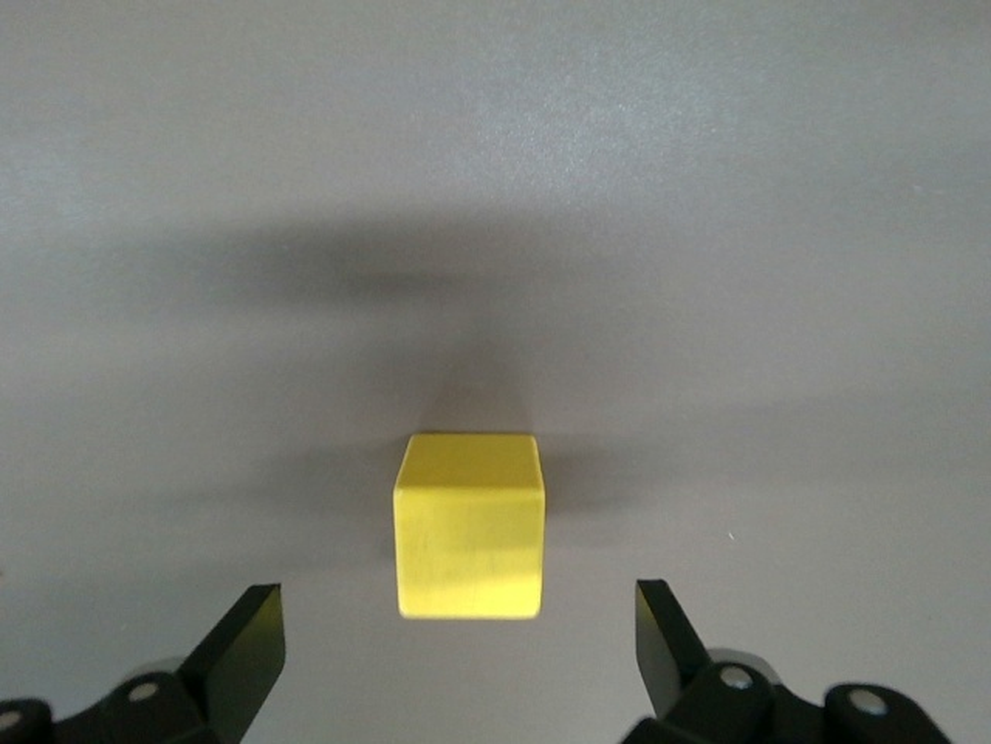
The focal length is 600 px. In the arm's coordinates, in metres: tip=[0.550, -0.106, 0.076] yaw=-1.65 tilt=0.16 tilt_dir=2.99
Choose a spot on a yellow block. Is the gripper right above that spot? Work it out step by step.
Yellow block: at (469, 489)
Spot straight below the gripper: (466, 522)
Error right in the picture ≈ 0.001 m
Error up in the picture ≈ 0.011 m
Picture right, in the arm's axes = (cos(yaw), sin(yaw)) = (cos(-1.65), sin(-1.65)) = (-0.079, -0.997)
Picture up, in the arm's axes = (-sin(yaw), cos(yaw)) = (0.997, -0.079)
Move = error right × picture right + error up × picture up = 0.001 × (-0.079, -0.997) + 0.011 × (0.997, -0.079) = (0.011, -0.002) m
Goal = tip + move = (0.550, -0.106) + (0.011, -0.002) = (0.561, -0.108) m
Distance to move = √(0.011² + (-0.002)²) = 0.011 m
Lined up (within 0.02 m)? 0.011 < 0.02, so yes
